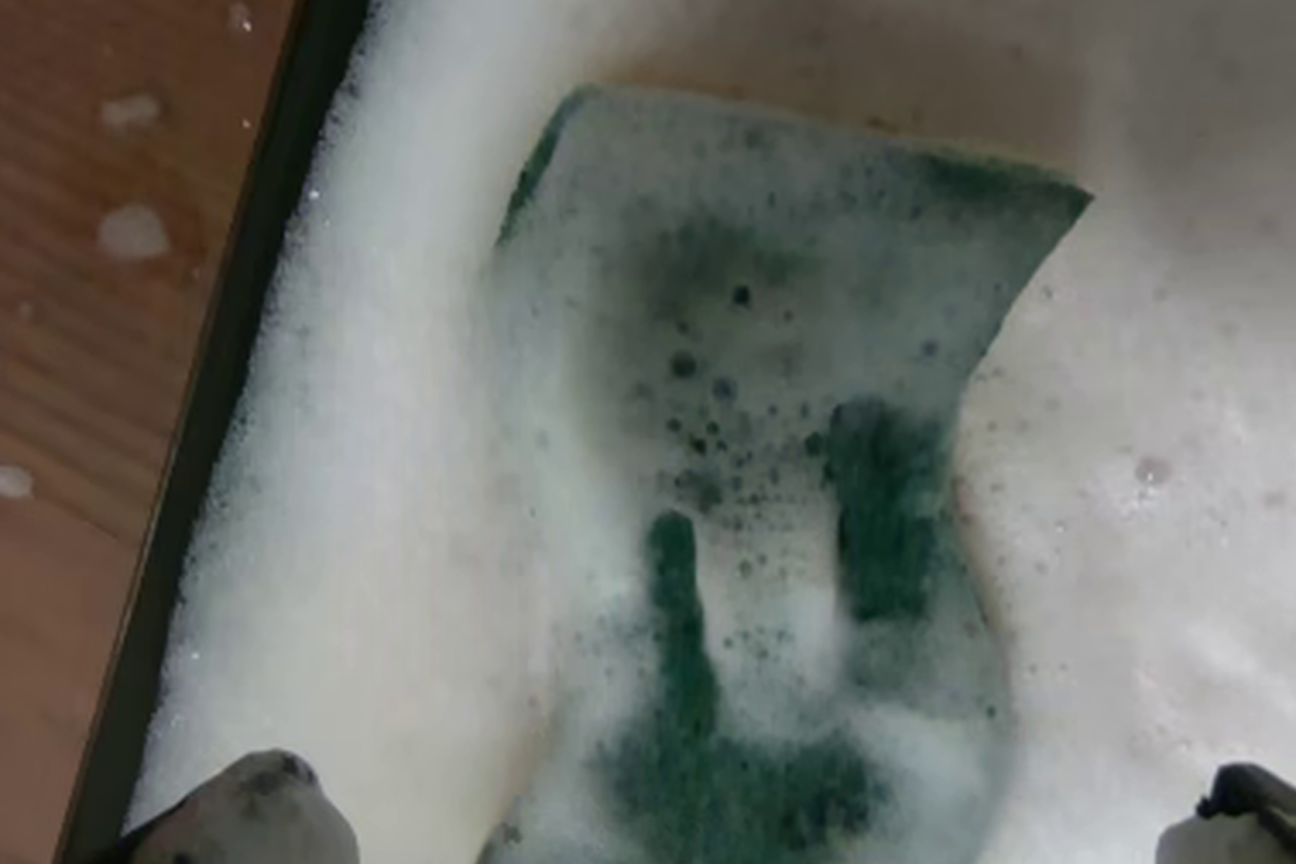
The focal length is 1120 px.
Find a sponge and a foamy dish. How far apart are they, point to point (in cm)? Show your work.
Sponge: at (766, 615), depth ≈ 16.5 cm
Foamy dish: at (265, 289), depth ≈ 18.0 cm
Difference across the image ≈ 9.5 cm
Depth difference = 18.0 − 16.5 = 1.5 cm
Straight-line distance = √(difference across the image² + depth difference²) = √(9.5² + 1.5²) = 9.6 cm
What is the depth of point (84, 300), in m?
0.18
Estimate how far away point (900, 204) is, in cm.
15.0
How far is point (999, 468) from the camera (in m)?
0.17
